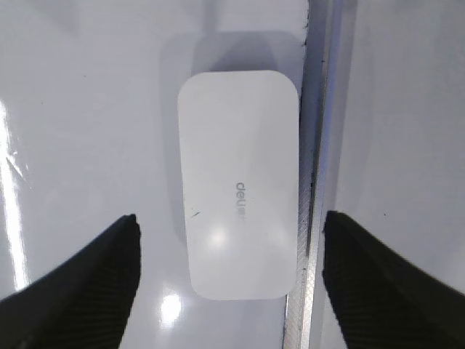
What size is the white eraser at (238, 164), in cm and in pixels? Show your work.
True size ≈ 12.6 cm
Endpoints: (238, 71), (238, 299)
Size in the image = 299 - 71 = 228 px
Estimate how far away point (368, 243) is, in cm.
9.6
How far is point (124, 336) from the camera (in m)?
0.250
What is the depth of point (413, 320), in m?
0.067
